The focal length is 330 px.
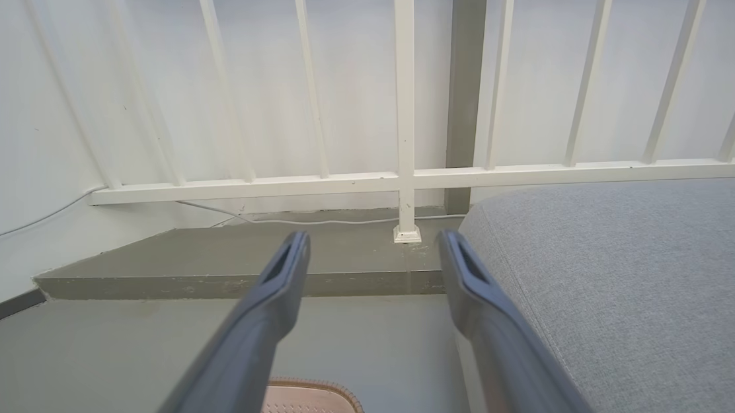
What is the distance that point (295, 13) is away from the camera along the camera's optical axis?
84.9 centimetres

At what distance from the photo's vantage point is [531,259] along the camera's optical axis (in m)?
0.361

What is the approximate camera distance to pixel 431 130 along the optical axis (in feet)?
3.280

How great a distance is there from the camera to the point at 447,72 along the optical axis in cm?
91.9

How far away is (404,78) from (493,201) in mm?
344

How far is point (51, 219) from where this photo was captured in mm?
803

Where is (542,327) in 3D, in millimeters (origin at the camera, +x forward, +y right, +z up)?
(290, 158, -110)

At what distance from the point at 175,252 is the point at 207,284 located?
18.3 cm

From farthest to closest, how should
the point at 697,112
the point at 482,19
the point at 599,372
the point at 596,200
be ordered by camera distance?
the point at 697,112, the point at 482,19, the point at 596,200, the point at 599,372

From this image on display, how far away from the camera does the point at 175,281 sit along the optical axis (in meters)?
0.796

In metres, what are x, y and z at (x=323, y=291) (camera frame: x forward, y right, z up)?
(0.785, -0.108, -0.210)

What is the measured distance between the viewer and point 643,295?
277 millimetres

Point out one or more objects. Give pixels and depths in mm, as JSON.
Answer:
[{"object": "basket", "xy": [309, 407], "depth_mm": 455}]

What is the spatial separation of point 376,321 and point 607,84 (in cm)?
89.7

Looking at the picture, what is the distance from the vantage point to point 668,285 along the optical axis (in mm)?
280

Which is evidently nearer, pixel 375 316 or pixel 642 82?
pixel 375 316

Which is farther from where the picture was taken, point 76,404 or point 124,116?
point 124,116

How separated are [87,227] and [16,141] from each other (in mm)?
268
